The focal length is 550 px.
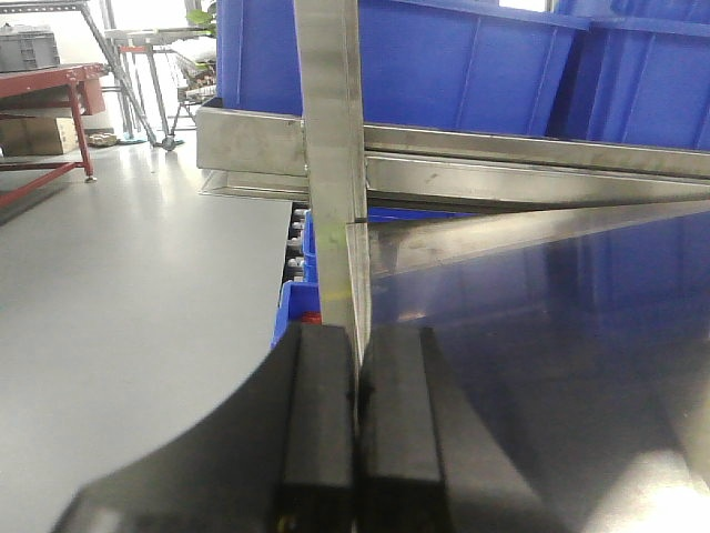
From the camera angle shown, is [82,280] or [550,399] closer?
[550,399]

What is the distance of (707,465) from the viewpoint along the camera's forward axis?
9.74 inches

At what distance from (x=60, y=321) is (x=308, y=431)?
1.964 m

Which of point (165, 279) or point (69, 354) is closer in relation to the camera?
point (69, 354)

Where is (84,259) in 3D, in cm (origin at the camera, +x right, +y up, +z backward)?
(-105.4, -7.1, -228.1)

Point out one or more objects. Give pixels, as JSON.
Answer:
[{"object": "red-framed bench", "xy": [52, 81]}]

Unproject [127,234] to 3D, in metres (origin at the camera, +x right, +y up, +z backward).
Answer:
(-0.982, 0.033, -2.537)

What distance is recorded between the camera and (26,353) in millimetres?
1637

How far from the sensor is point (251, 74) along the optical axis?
66.3 centimetres

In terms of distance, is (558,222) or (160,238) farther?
(160,238)

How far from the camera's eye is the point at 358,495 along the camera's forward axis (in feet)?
0.252

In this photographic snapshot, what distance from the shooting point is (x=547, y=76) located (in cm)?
70.1

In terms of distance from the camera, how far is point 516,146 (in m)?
0.642

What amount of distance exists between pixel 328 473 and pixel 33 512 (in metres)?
1.334

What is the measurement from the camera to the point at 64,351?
1.642 metres

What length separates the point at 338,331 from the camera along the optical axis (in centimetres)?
11.0

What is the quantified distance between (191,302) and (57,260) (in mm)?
775

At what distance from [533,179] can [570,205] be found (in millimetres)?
62
